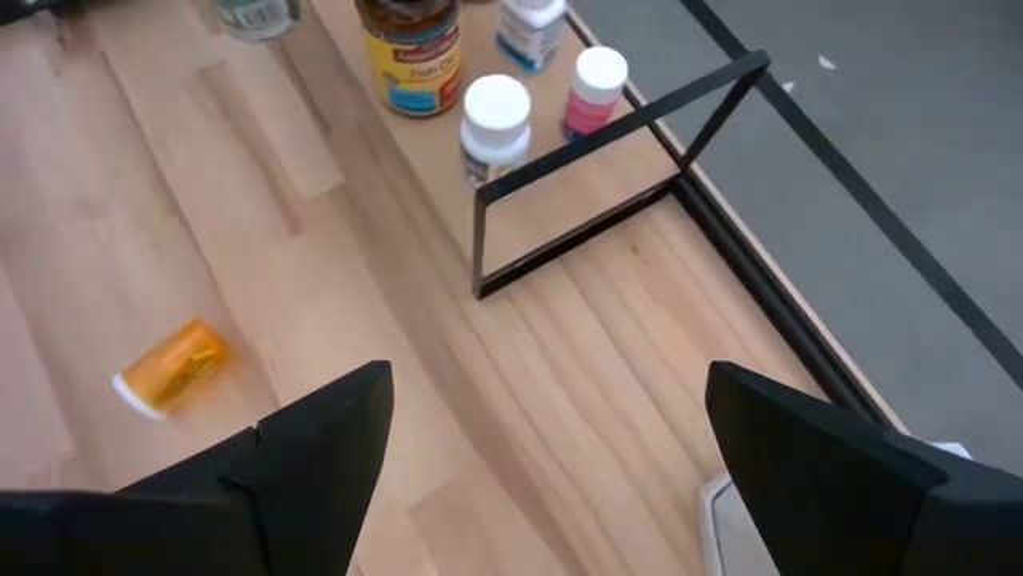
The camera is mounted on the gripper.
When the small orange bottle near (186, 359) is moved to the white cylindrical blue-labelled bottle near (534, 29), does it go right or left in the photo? right
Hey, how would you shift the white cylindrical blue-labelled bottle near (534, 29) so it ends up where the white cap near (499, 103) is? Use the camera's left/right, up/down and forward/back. left by 27 millimeters, down by 87 millimeters, back by 75 millimeters
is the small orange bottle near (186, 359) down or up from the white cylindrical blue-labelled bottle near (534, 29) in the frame down
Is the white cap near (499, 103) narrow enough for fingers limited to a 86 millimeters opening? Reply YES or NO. YES
